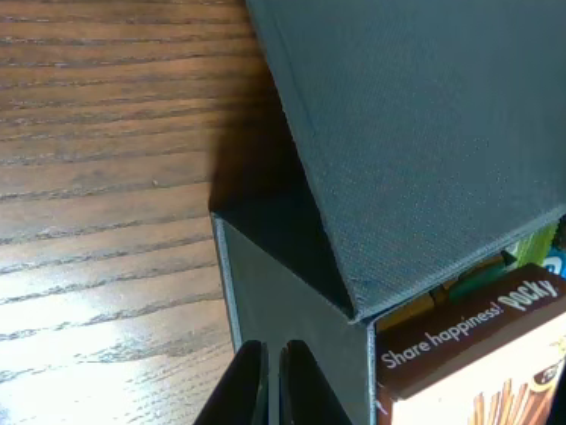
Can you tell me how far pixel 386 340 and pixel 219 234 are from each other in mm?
71

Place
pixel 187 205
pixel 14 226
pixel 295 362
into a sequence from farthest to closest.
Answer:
pixel 187 205 → pixel 14 226 → pixel 295 362

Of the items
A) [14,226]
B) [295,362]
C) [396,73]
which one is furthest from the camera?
[14,226]

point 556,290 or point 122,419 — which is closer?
point 556,290

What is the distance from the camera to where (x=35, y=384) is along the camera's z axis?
0.165m

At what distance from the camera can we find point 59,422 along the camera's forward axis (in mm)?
175

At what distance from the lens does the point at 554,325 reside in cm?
14.2

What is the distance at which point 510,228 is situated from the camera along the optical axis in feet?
0.422

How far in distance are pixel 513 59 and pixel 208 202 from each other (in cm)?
10.7

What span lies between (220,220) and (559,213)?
0.105 metres

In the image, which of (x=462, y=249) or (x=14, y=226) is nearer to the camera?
(x=462, y=249)

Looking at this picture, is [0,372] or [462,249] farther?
[0,372]

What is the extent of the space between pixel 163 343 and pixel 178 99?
0.301 ft

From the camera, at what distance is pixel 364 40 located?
0.119 metres

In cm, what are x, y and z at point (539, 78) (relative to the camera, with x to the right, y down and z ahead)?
(7.4, -3.9, 14.2)

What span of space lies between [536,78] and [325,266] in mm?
82

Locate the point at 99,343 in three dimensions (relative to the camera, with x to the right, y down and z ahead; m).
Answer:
(-0.064, 0.046, 0.172)

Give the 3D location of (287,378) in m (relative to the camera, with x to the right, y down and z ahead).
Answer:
(0.001, 0.026, 0.077)

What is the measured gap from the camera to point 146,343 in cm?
18.3

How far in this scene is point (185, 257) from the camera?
0.588 feet

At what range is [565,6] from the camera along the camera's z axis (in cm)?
15.2

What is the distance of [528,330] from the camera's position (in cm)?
13.8

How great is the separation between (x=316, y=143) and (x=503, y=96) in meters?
0.060
